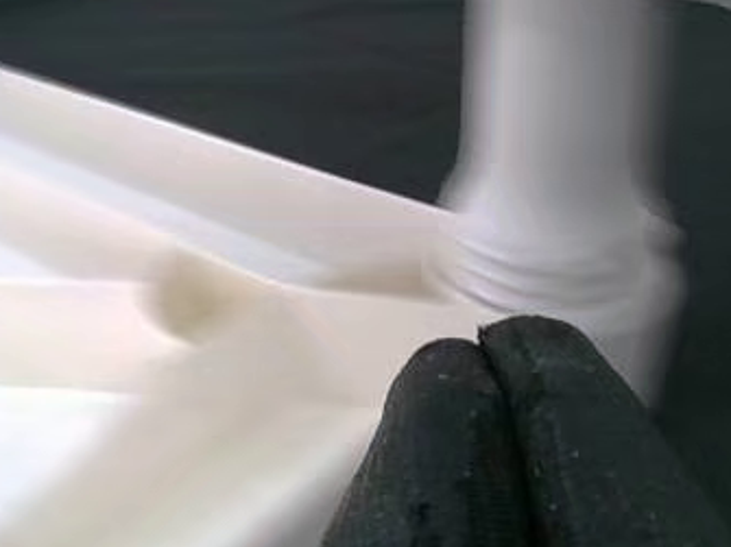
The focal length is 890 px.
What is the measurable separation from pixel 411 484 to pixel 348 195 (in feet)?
0.50

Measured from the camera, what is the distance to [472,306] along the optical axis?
195 mm

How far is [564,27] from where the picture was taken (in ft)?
0.54

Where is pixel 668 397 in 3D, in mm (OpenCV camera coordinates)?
(80, 33, 231)

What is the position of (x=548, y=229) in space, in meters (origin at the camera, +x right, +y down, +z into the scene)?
(0.039, -0.009, 0.189)

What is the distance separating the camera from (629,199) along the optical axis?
0.629 ft

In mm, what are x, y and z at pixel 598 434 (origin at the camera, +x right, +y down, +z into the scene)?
(19, 13, 70)

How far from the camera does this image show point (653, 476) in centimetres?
6.7

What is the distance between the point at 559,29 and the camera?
0.17 m

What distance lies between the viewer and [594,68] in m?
0.17

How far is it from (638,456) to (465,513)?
0.049ft

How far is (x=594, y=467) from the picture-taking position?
0.218 feet

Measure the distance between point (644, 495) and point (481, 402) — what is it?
17mm

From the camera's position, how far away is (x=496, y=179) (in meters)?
0.19

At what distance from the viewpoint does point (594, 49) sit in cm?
16.7
